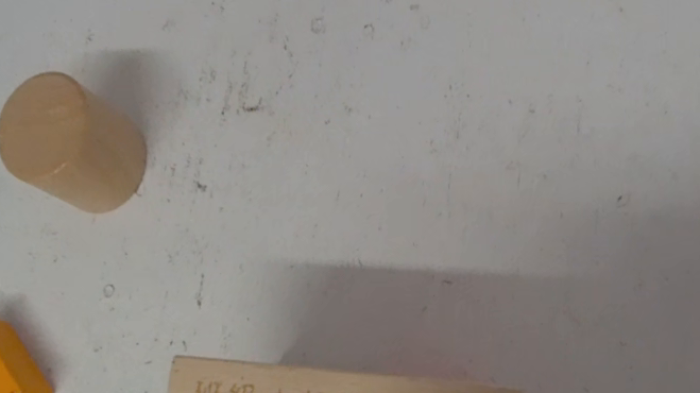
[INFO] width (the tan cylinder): 28 millimeters.
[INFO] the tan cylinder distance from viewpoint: 185 millimeters.
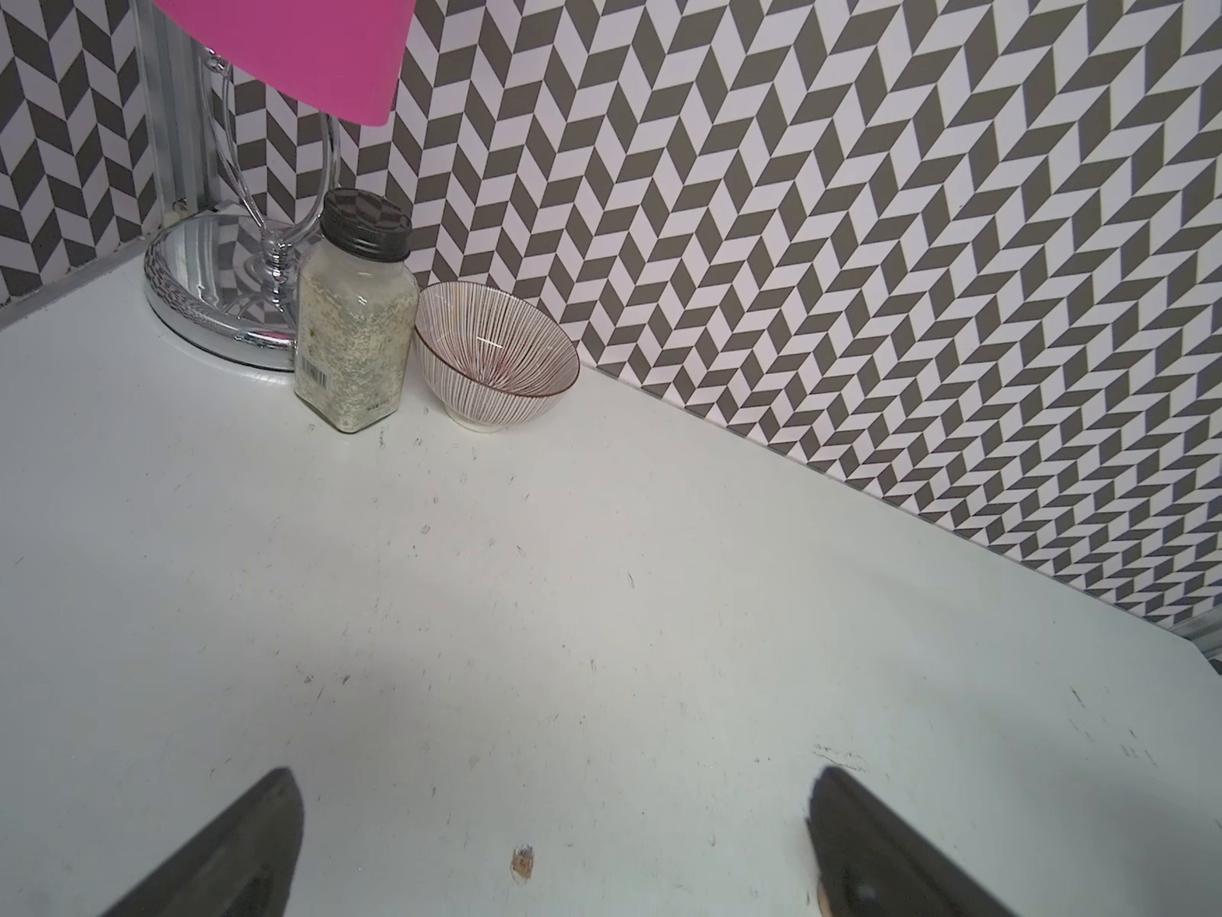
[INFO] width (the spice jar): 61 millimeters.
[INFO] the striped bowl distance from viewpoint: 385 millimeters.
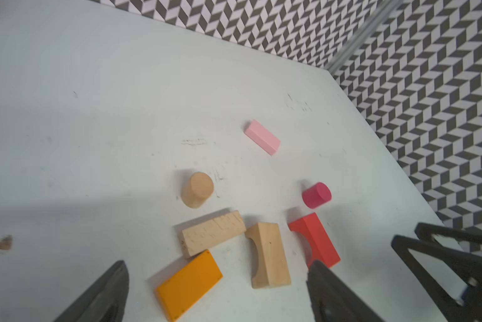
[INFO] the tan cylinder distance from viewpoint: 227 millimeters.
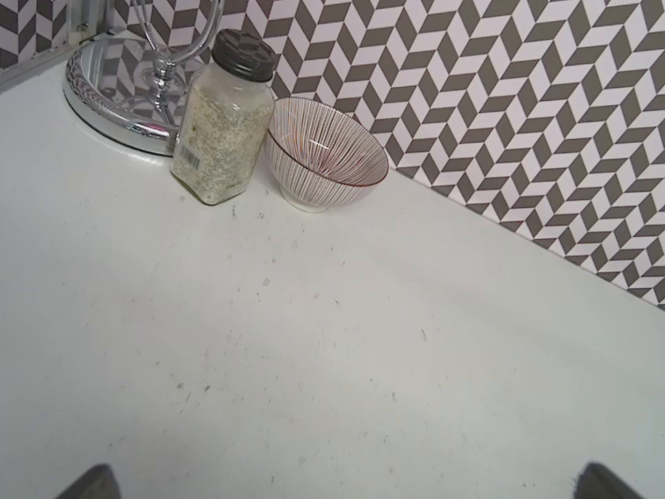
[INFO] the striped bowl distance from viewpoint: 441 millimeters.
